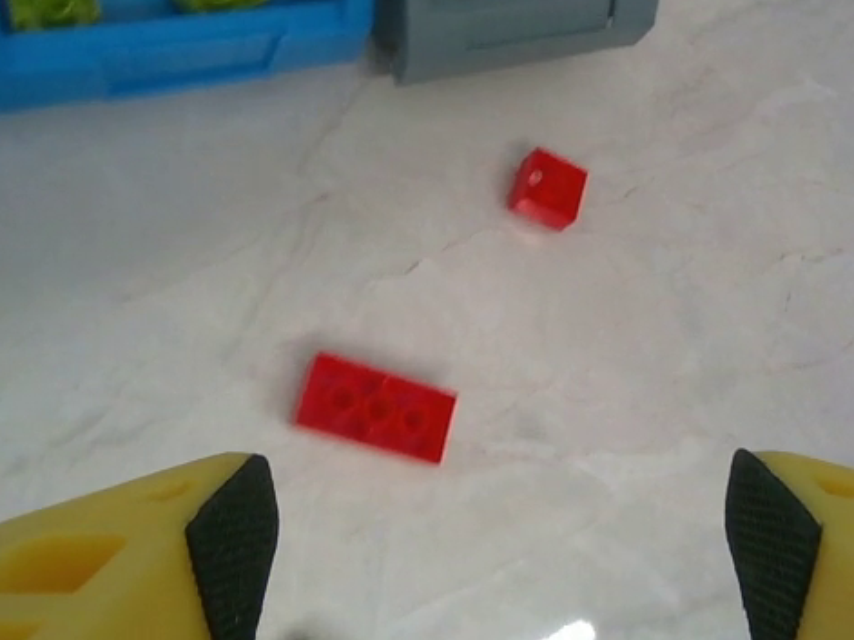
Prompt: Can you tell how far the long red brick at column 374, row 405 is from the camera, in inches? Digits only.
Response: 11.7

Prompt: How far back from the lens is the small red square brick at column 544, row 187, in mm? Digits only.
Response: 363

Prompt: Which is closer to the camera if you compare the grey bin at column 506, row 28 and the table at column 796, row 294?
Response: grey bin

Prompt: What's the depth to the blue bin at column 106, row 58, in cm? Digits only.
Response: 26.7

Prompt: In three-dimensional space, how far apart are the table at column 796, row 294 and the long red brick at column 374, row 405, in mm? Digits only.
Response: 277

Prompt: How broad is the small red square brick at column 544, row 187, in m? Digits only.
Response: 0.039

